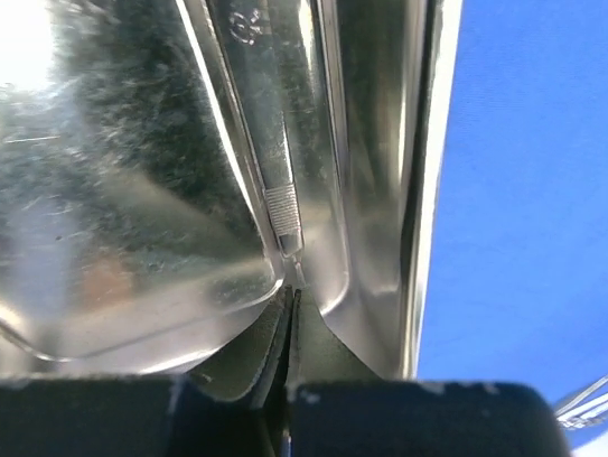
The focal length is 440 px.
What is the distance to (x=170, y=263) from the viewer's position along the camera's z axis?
14.2 centimetres

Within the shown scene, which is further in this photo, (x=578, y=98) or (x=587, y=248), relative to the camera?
(x=587, y=248)

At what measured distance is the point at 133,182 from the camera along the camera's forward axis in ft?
0.381

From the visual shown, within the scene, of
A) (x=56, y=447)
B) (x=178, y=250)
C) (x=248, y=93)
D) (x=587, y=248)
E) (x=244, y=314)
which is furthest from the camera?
(x=587, y=248)

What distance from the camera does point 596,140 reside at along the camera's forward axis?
157mm

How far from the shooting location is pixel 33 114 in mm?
97

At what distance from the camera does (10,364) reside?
0.502ft

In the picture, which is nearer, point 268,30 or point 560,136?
point 268,30

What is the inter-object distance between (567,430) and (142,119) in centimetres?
72.8

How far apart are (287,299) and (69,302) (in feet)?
0.236

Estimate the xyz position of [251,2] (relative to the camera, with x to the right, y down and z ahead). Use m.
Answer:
(-0.011, -0.047, 0.094)

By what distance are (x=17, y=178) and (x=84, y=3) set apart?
46 mm

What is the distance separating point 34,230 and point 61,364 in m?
0.070

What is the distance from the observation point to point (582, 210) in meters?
0.188

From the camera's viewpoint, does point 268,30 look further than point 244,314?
No

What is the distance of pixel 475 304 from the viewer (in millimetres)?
225

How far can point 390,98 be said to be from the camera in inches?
4.75

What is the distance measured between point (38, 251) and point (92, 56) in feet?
0.198

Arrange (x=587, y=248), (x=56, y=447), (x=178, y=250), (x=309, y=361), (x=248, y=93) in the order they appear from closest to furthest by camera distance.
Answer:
(x=56, y=447), (x=309, y=361), (x=248, y=93), (x=178, y=250), (x=587, y=248)

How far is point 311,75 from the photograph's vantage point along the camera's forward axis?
110mm

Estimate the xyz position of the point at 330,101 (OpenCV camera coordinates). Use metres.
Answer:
(0.007, -0.033, 0.117)

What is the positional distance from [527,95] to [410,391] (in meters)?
0.130

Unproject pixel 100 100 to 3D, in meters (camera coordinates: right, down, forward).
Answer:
(-0.045, -0.028, 0.099)
